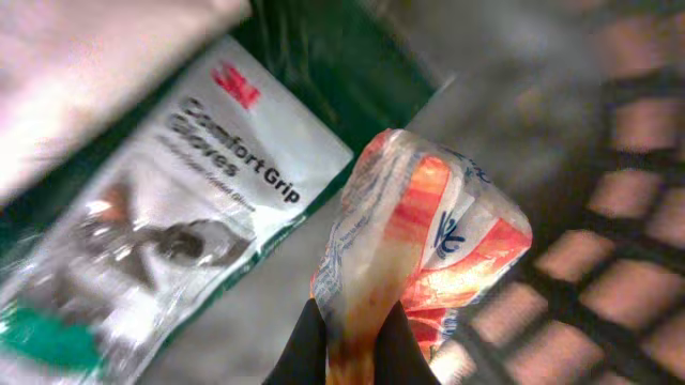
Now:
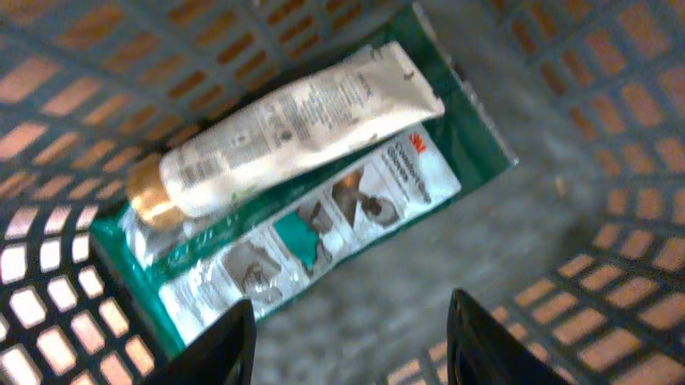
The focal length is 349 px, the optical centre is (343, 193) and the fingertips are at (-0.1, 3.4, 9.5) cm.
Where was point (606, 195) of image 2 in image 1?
[610, 113]
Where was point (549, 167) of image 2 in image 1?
[508, 77]
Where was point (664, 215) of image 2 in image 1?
out of view
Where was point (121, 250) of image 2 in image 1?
out of view
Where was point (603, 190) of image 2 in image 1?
[605, 104]
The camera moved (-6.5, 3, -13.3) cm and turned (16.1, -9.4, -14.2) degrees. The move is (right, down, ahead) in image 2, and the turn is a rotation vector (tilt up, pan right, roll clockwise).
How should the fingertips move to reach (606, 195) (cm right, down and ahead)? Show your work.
Match in image 1: (610, 113)
Lens distortion: small
Corrected for the turn = (610, 113) rotated by (-16.1, 9.4, 14.2) degrees = (716, 293)
Parallax in x = 716 - 606 = 110 px
Pixels from centre = 716 - 343 = 373 px
Depth = (focal length * move right - pixels from centre * move ahead) / parallax = (349 * (-6.5) - 373 * (-13.3)) / 110 = (-2268.5 - (-4960.9)) / 110 = 2692.4 / 110 = 24.5 cm
Right of the camera ≈ 18.7 cm
Down from the camera ≈ 0.1 cm
From the fingertips = (right, down, depth) - fingertips = (18.7, 0.1, 24.5) - (-0.1, 3.4, 9.5) = (18.8, -3.3, 15.0) cm
Would closing now pinch that exact spot? no
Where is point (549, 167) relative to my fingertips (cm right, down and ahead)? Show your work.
Match in image 1: (508, 77)
Lens distortion: small
Corrected for the turn = (508, 77) rotated by (-16.1, 9.4, 14.2) degrees = (590, 225)
Parallax in y = 225 - 167 = 58 px
Pixels from centre = 225 - 193 = 32 px
Depth = (focal length * move down - pixels from centre * move ahead) / parallax = (349 * 3 - 32 * (-13.3)) / 58 = (1047 - (-425.6)) / 58 = 1472.6 / 58 = 25.4 cm
Right of the camera = (x - centre x) * depth / focal length = (549 - 343) * 25.4 / 349 = 15.0 cm
Down from the camera = (y - centre y) * depth / focal length = (167 - 193) * 25.4 / 349 = -1.9 cm
From the fingertips = (right, down, depth) - fingertips = (15.0, -1.9, 25.4) - (-0.1, 3.4, 9.5) = (15.1, -5.3, 15.9) cm
Would closing now pinch that exact spot? no
